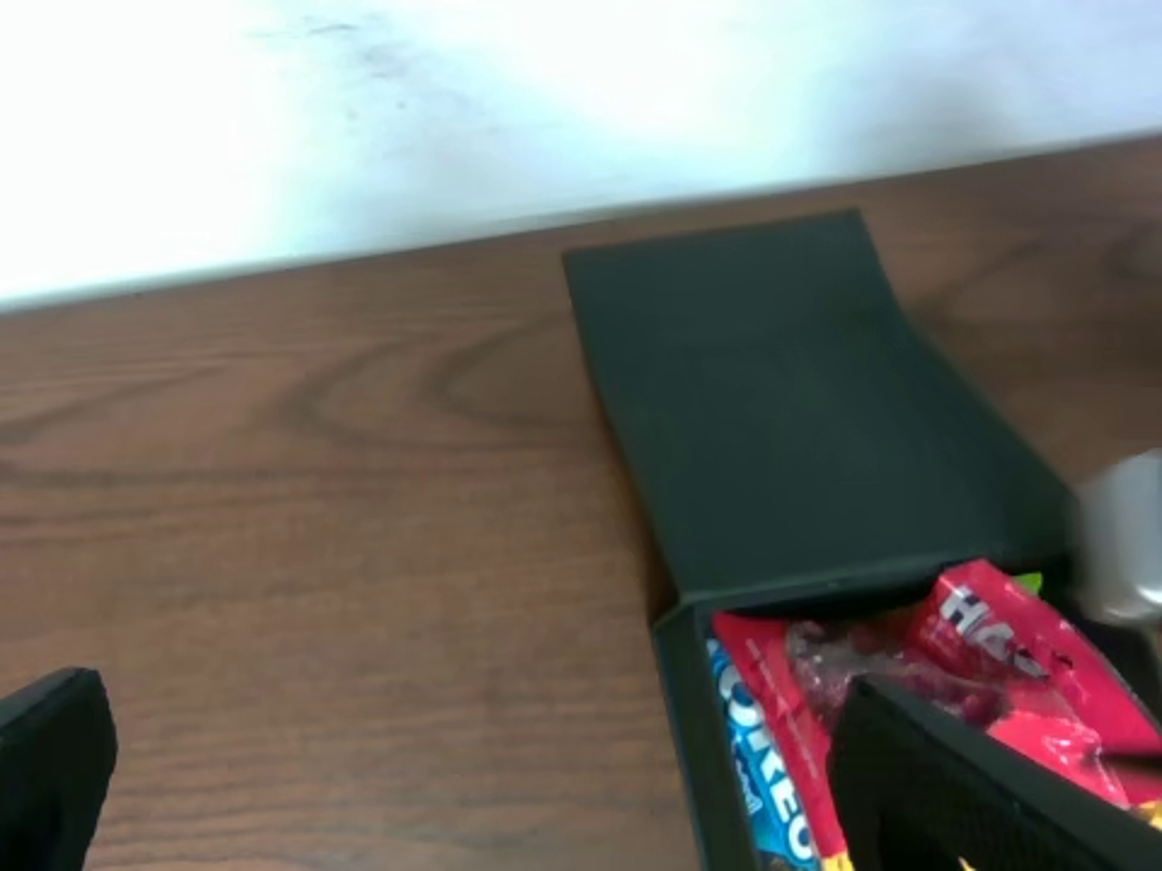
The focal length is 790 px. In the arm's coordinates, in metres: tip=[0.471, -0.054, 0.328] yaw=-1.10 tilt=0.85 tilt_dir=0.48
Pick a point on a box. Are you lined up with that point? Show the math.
Box: pixel (833, 470)
Where the gripper would land if it went straight down: (471, 754)
Offset right in the image ≈ 0.182 m
Offset up in the image ≈ 0.132 m
Image right, in the arm's axes = (cos(yaw), sin(yaw)) = (cos(-1.10), sin(-1.10)) = (0.454, -0.891)
Image up, in the arm's axes = (-sin(yaw), cos(yaw)) = (0.891, 0.454)
Move = offset right * image right + offset up * image up = 0.182 * (0.454, -0.891) + 0.132 * (0.891, 0.454) = (0.200, -0.102) m
Goal = tip + move = (0.471, -0.054) + (0.200, -0.102) = (0.671, -0.156) m
Length of the move = sqrt(0.200^2 + (-0.102)^2) = 0.225 m
Lined up (within 0.02 m)? 0.225 >= 0.02, so no
